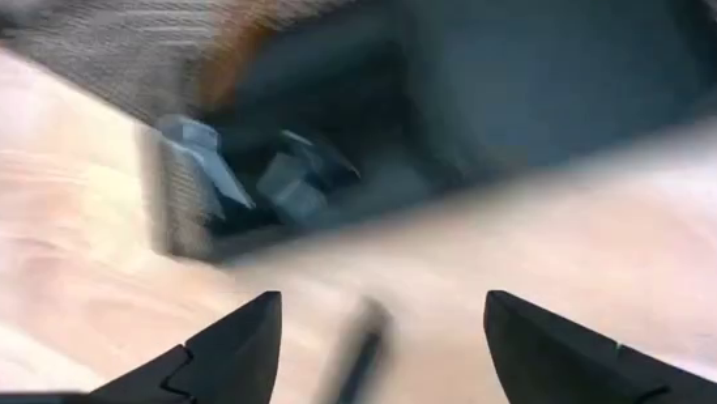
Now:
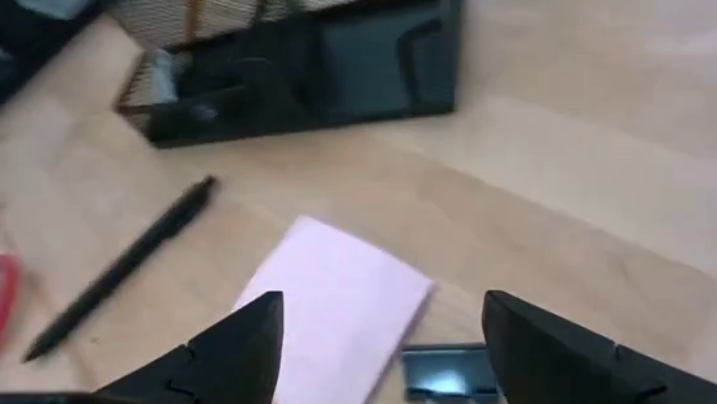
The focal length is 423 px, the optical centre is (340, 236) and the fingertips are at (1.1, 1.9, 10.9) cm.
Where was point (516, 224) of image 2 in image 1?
out of view
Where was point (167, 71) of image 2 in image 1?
[215, 150]
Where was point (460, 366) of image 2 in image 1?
out of view
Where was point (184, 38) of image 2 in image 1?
[224, 101]
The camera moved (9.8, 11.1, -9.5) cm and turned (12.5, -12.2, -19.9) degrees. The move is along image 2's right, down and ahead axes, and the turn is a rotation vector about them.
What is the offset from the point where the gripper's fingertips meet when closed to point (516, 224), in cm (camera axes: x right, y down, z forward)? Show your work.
In image 1: out of view, so can't triangulate
Estimated depth ≈ 17.2 cm
Right of the camera = (x − centre x) × depth / focal length = (516 − 340) × 17.2 / 423 = 7.2 cm
Down from the camera = (y − centre y) × depth / focal length = (224 − 236) × 17.2 / 423 = -0.5 cm
Offset = (right, down, depth) − fingertips = (7.2, -0.5, 17.2) − (1.1, 1.9, 10.9) = (6.1, -2.4, 6.3) cm
If I closed now, would that point be between the fingertips? no
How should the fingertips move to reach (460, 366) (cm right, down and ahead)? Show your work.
In image 1: out of view, so can't triangulate
Estimated depth ≈ 14.7 cm
Right of the camera = (x − centre x) × depth / focal length = (460 − 340) × 14.7 / 423 = 4.2 cm
Down from the camera = (y − centre y) × depth / focal length = (366 − 236) × 14.7 / 423 = 4.5 cm
Offset = (right, down, depth) − fingertips = (4.2, 4.5, 14.7) − (1.1, 1.9, 10.9) = (3.1, 2.6, 3.8) cm
If I closed now, would that point be between the fingertips? no
